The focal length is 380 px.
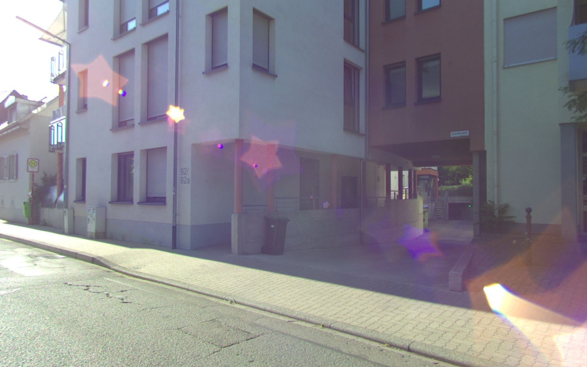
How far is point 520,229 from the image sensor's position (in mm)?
10629

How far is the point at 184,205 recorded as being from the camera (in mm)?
9850

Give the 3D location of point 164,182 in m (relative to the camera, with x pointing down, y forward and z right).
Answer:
(-0.04, 10.88, -3.68)

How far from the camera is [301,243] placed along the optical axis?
10748 millimetres

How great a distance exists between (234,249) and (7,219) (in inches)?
660

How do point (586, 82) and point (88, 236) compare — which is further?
point (88, 236)

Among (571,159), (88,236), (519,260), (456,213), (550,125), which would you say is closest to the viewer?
(519,260)

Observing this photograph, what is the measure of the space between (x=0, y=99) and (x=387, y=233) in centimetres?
4731

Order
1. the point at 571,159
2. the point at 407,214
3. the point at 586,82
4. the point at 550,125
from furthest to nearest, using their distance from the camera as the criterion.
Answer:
1. the point at 407,214
2. the point at 550,125
3. the point at 571,159
4. the point at 586,82

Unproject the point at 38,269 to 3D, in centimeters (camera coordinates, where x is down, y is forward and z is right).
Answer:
(203, 924, -621)

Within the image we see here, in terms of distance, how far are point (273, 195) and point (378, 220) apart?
6176 mm

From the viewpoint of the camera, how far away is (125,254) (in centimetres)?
1049

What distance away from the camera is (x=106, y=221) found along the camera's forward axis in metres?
12.4

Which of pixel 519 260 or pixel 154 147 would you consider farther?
pixel 154 147

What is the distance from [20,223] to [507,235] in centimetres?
2112

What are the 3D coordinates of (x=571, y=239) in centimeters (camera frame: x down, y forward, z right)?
(128, 915, 661)

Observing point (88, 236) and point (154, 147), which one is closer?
point (154, 147)

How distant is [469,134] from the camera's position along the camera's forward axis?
37.8 ft

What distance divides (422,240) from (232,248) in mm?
13159

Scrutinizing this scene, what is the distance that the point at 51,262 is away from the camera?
10541mm

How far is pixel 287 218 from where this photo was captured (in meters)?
10.6

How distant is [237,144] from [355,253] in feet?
20.1

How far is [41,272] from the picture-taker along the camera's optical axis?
8.97 meters
